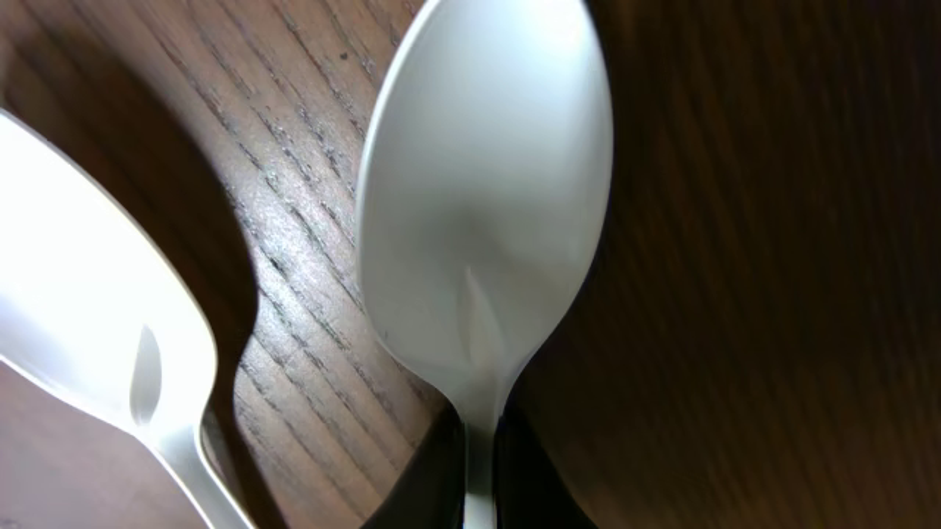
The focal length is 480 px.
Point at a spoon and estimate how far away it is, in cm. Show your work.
Position in the image: (481, 200)
Opposite edges: (360, 231), (584, 276)
Size in pixels = √((584 − 360)² + (276 − 231)²) = 228 px
Physical size ≈ 3.8 cm
Depth = focal length × physical size ÷ size in pixels = 480 × 3.8 ÷ 228 = 8.0 cm
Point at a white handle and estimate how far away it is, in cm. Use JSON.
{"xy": [178, 448], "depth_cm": 9.2}
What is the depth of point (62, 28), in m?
0.07
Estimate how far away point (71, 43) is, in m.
0.07
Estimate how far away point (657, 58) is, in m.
0.07
